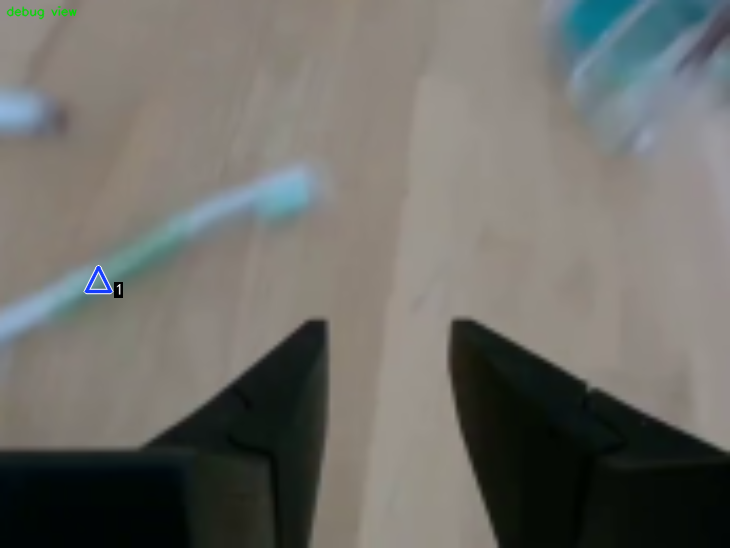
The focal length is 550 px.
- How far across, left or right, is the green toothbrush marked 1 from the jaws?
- Left: 4.2 inches.
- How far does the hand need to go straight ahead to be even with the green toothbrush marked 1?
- About 4.1 inches.
